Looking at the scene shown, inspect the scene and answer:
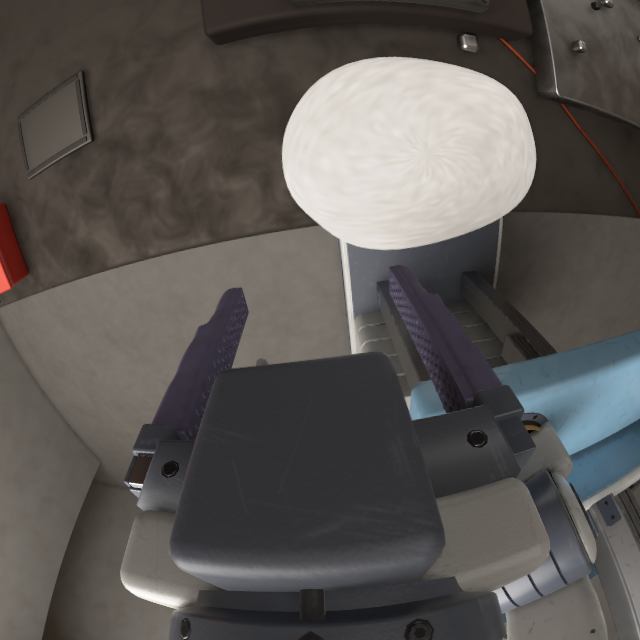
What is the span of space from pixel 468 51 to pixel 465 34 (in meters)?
0.024

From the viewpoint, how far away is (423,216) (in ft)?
1.185

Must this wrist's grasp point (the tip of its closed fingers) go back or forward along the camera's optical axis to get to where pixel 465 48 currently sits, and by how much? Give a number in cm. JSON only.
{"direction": "forward", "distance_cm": 7.1}

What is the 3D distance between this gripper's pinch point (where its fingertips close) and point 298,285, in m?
1.038

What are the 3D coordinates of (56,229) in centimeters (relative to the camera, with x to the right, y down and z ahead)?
(-43.2, -14.8, 35.2)

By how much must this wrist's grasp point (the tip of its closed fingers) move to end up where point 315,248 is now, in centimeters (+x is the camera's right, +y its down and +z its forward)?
(-1.5, -25.0, 94.9)

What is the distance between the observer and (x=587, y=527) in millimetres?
120

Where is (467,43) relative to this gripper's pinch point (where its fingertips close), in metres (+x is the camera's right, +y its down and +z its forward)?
(0.183, -0.323, 0.065)

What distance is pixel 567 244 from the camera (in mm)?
1101

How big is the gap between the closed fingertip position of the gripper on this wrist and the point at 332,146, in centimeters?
24.0

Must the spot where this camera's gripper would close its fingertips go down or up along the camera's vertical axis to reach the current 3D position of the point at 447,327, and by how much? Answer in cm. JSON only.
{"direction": "down", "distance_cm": 2.0}

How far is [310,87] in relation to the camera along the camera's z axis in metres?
0.288

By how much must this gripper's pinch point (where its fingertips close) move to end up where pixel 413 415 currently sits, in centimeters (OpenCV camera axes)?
(8.3, 10.0, 8.0)

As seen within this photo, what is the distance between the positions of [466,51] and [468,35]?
24 millimetres

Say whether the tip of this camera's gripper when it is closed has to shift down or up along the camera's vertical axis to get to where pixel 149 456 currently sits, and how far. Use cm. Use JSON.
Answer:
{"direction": "down", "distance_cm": 5.5}

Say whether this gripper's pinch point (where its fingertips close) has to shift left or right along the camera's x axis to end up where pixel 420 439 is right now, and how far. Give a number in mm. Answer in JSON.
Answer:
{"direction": "right", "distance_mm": 23}

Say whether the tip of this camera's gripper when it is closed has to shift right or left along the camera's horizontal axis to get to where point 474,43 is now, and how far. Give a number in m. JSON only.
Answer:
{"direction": "right", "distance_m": 0.193}

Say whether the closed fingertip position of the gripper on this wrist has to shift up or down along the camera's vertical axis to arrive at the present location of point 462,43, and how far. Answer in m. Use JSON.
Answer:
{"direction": "up", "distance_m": 0.324}

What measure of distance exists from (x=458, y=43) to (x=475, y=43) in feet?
0.073

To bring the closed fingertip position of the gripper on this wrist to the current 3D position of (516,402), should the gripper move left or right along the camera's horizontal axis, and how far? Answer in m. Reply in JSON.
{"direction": "right", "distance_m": 0.056}
